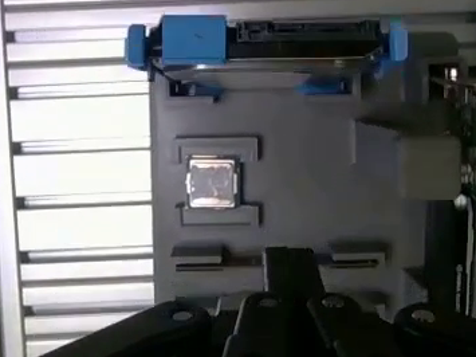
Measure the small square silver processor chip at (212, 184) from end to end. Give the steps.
True span ≈ 3.5 cm
Endpoints: (212, 157), (212, 208)
Span in the image = 208 − 157 = 51 px
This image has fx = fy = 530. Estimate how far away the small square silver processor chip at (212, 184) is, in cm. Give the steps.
Distance = focal length × true span ÷ span in the image = 530 × 3.5 ÷ 51 = 36.4 cm
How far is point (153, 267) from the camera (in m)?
0.375
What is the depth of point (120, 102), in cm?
37.5
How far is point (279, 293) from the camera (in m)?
0.121
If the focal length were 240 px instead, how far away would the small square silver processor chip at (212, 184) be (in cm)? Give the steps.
Distance = focal length × true span ÷ span in the image = 240 × 3.5 ÷ 51 = 16.5 cm
